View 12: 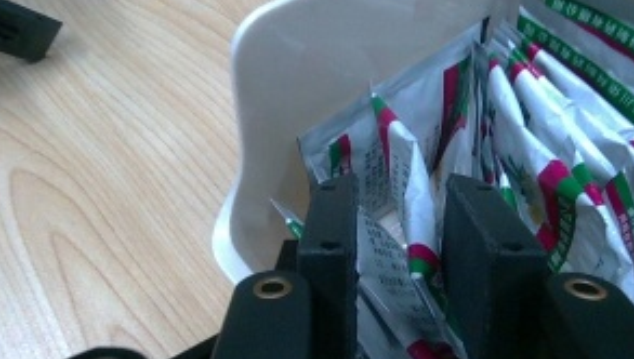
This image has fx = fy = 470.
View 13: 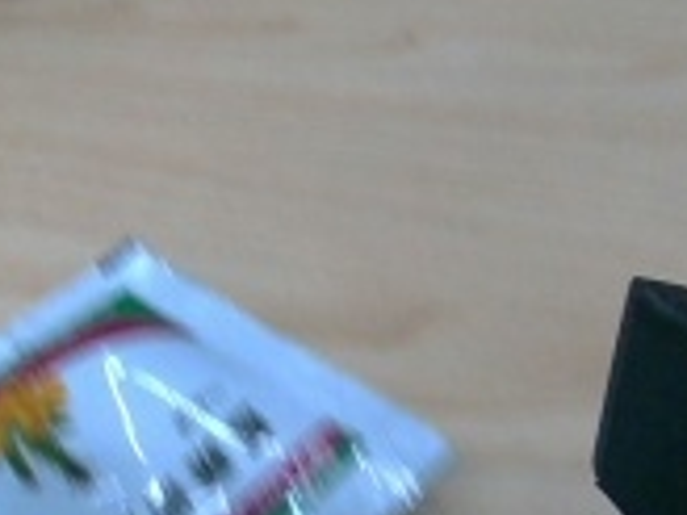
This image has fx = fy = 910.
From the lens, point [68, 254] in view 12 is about 190 mm away.
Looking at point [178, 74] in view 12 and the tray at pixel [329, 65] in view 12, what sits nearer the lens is the tray at pixel [329, 65] in view 12.
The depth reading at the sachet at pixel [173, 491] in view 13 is 145 mm.
